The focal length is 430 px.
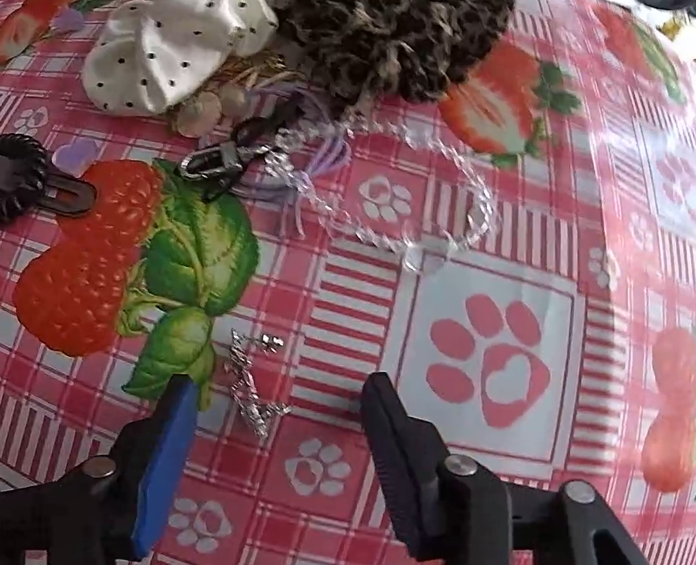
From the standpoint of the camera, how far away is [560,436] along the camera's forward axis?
0.133 meters

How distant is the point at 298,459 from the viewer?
0.120m

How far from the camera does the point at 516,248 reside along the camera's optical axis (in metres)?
0.152

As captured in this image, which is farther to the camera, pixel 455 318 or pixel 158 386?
pixel 455 318

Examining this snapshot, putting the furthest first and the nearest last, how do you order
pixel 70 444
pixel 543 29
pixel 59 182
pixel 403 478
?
pixel 543 29
pixel 59 182
pixel 70 444
pixel 403 478

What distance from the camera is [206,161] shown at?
13.8 centimetres

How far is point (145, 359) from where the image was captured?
0.397ft

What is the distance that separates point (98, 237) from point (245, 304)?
59 mm

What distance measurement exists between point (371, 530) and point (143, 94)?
0.167m

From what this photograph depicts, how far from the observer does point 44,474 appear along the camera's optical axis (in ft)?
0.337

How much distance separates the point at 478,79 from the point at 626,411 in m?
0.157

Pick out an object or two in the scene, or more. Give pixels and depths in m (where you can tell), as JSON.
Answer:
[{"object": "keyring clasp", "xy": [218, 159]}, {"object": "leopard scrunchie", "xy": [385, 13], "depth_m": 0.139}, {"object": "clear bead bracelet", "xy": [406, 215]}, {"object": "white dotted scrunchie", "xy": [185, 41], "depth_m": 0.127}]

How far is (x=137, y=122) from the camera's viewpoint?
14.6 cm

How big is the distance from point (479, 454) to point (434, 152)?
111 mm

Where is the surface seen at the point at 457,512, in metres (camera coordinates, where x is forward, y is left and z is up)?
(0.070, -0.022, -0.043)

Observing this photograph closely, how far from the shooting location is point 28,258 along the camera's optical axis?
0.403ft

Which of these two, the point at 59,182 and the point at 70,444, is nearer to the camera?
the point at 70,444

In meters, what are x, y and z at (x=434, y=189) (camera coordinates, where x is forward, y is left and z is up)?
(0.154, -0.033, 0.034)
